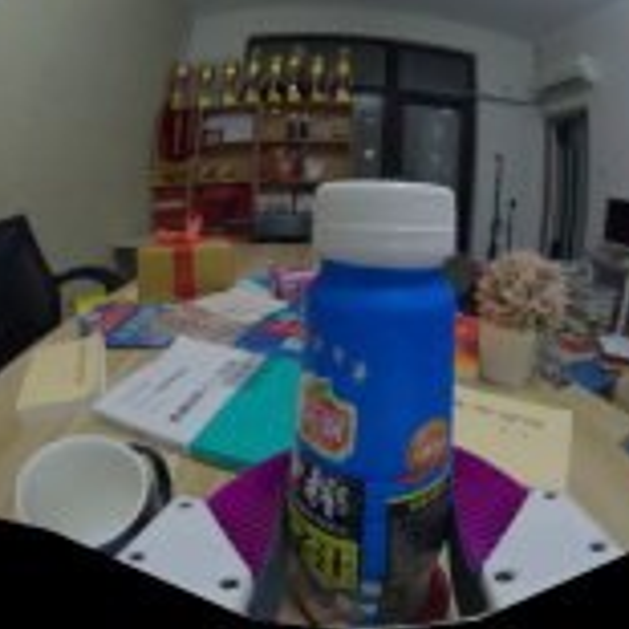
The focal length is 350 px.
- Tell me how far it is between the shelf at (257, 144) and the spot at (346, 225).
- About 304.8 centimeters
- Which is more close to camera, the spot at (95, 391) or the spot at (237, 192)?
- The spot at (95, 391)
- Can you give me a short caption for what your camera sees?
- Gripper at a bottle on a cluttered office table
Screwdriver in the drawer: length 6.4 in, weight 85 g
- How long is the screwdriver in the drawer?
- The screwdriver in the drawer is 6.4 in long.
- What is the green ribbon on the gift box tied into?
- The ribbon on the gift box is actually red, and it's tied into a bow on top.
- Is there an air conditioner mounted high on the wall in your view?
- Yes, a white one is mounted high on the right-hand wall.
